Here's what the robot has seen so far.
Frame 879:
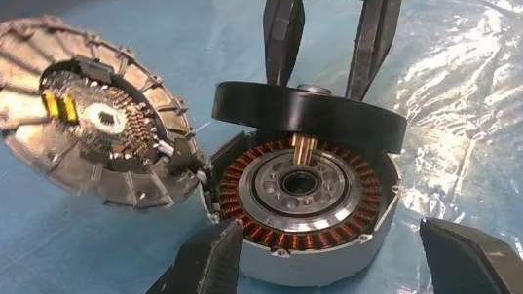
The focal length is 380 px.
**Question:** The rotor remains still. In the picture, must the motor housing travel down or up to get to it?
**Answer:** up

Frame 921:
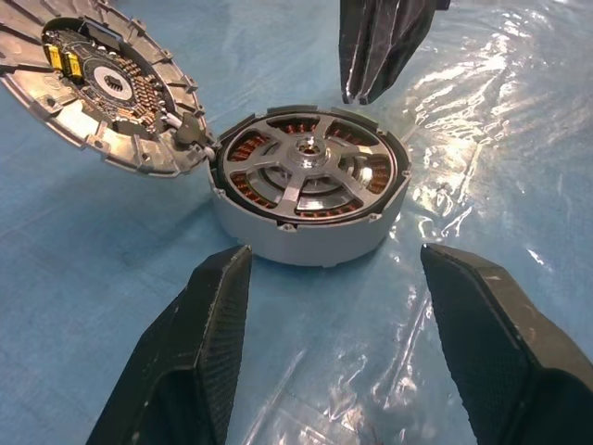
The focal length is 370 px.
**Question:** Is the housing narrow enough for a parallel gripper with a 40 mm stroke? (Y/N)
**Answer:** N.

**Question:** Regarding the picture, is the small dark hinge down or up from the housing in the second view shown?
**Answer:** up

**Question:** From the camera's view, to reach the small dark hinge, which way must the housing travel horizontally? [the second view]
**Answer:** left

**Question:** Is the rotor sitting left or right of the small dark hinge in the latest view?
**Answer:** right

